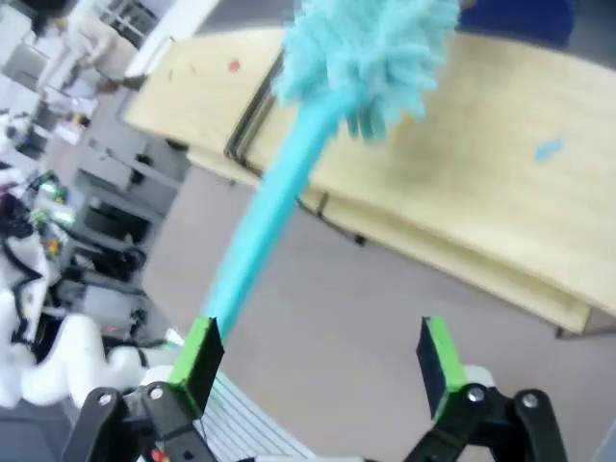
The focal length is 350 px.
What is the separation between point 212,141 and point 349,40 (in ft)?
0.92

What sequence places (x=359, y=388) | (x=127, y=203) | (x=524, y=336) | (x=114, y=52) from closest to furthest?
(x=524, y=336) < (x=359, y=388) < (x=114, y=52) < (x=127, y=203)

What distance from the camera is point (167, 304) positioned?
90.5cm

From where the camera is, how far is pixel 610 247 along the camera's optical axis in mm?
175

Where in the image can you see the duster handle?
(261,221)

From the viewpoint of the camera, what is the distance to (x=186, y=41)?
573mm

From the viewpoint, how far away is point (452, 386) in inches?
3.75

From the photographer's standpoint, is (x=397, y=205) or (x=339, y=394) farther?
(x=339, y=394)

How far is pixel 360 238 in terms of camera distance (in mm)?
653

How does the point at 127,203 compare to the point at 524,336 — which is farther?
the point at 127,203

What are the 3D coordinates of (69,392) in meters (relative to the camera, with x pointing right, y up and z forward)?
(-0.602, -0.389, 0.674)

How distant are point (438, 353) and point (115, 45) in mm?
2291

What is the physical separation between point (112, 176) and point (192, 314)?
2.49 m

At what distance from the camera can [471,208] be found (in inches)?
9.43

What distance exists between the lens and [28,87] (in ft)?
12.24

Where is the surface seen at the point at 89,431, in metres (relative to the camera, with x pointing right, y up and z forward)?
(-0.058, -0.052, 0.070)

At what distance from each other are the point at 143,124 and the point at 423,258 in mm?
516

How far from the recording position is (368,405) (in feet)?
1.84
